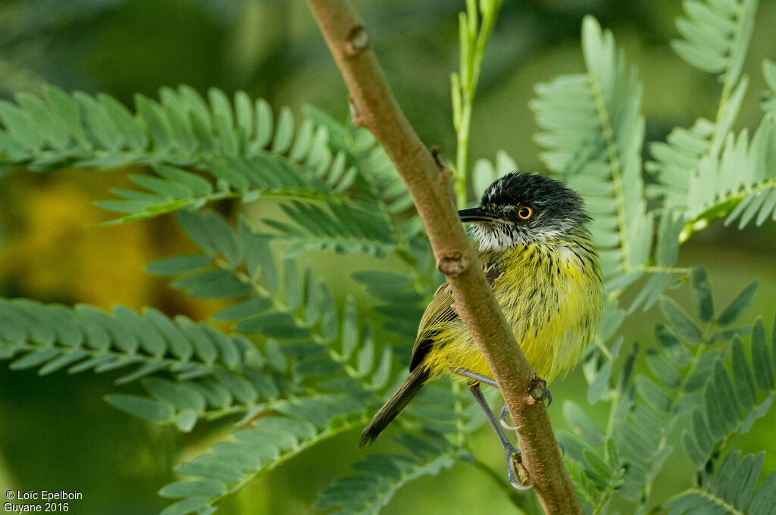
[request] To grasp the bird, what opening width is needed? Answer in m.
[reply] 0.045 m
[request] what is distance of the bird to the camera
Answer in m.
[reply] 0.269 m
